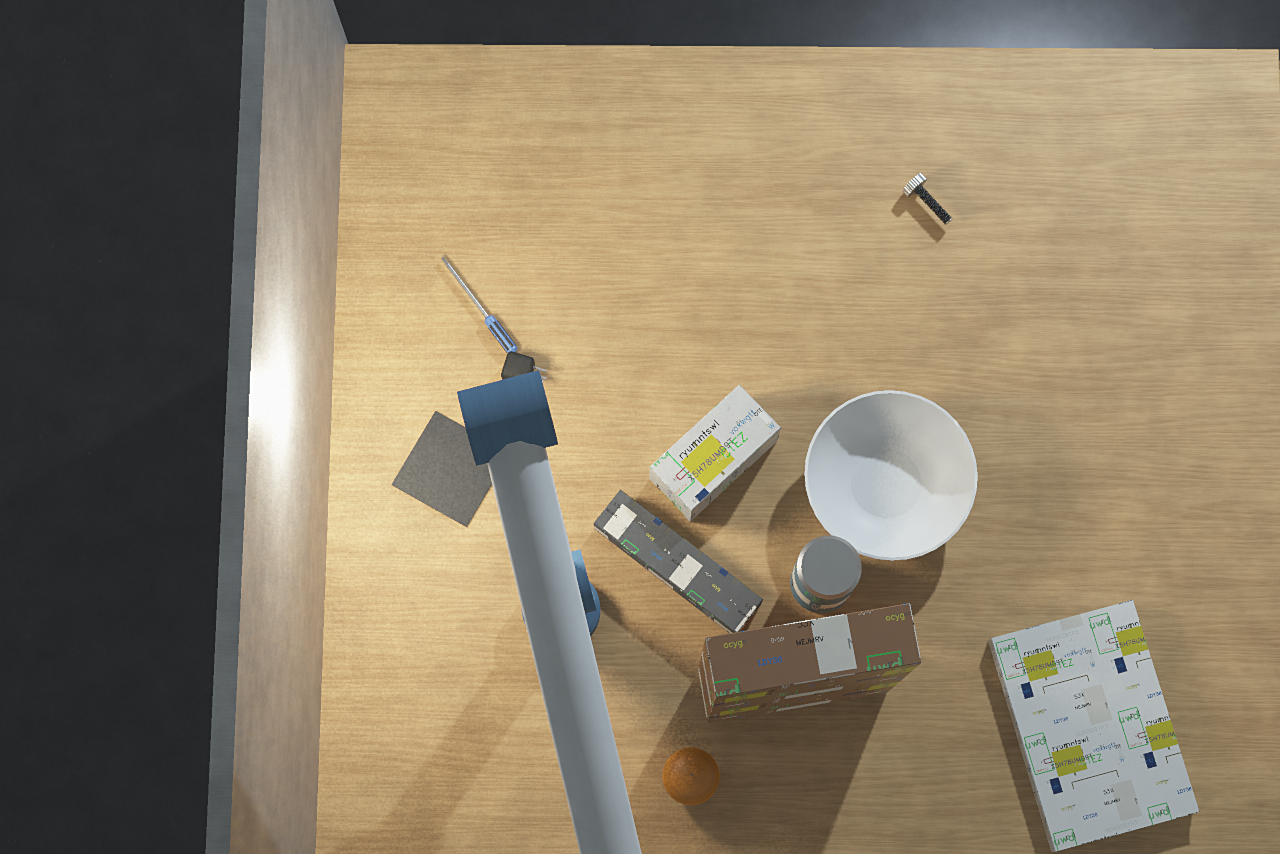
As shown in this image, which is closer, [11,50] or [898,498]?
[898,498]

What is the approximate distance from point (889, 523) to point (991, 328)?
247 millimetres

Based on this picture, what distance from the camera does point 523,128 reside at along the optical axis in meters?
2.536

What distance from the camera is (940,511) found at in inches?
95.60

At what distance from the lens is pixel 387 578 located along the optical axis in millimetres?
2434

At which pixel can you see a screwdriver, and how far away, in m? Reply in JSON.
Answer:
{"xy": [489, 319], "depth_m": 2.478}

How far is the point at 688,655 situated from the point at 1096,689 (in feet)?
1.411

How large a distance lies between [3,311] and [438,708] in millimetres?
1362

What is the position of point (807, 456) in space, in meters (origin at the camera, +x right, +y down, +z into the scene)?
(0.177, 0.031, 2.404)

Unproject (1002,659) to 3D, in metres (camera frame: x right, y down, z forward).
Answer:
(0.382, 0.245, 2.392)

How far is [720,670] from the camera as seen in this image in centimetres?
210.0

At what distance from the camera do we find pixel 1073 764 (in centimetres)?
237.0

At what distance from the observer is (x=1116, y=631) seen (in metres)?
2.398

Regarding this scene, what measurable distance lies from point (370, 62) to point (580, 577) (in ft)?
2.278

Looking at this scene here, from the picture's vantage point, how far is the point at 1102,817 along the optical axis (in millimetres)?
2358

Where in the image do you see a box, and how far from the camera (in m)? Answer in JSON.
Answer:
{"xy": [714, 453], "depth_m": 2.386}

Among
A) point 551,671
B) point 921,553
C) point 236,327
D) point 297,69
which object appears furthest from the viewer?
point 921,553

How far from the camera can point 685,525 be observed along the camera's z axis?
244.4 centimetres
